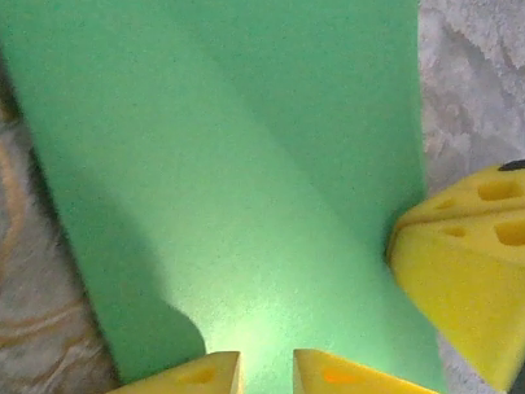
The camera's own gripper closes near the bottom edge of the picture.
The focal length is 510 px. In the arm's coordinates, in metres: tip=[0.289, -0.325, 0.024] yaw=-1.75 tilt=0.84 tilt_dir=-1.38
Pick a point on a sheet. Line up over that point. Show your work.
Sheet: pixel (226, 109)
Going straight down, the gripper lands at: (235, 363)
Gap right in the picture: about -0.004 m
Gap up in the picture: about 0.049 m
Picture right, in the arm's axes = (cos(yaw), sin(yaw)) = (cos(-1.75), sin(-1.75)) = (-0.178, -0.984)
Picture up, in the arm's axes = (-sin(yaw), cos(yaw)) = (0.984, -0.178)
Move = gap right * picture right + gap up * picture up = -0.004 * (-0.178, -0.984) + 0.049 * (0.984, -0.178) = (0.049, -0.005) m
New position = tip + move = (0.289, -0.325) + (0.049, -0.005) = (0.338, -0.330) m
Length of the move = sqrt(0.049^2 + (-0.005)^2) = 0.049 m
Lined up already (within 0.02 m)? 0.049 >= 0.02, so no
